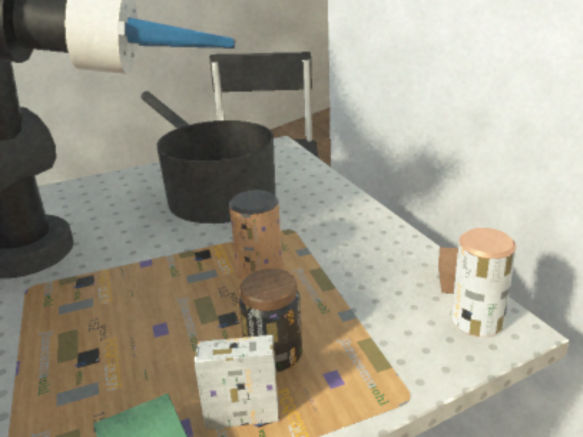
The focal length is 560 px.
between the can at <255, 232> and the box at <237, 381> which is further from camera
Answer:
can
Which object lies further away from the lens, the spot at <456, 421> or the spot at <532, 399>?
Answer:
spot at <456, 421>
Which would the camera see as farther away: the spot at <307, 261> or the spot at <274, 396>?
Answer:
spot at <307, 261>
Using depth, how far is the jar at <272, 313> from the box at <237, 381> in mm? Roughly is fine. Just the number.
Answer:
81
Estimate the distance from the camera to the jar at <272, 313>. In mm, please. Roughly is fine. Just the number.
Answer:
608
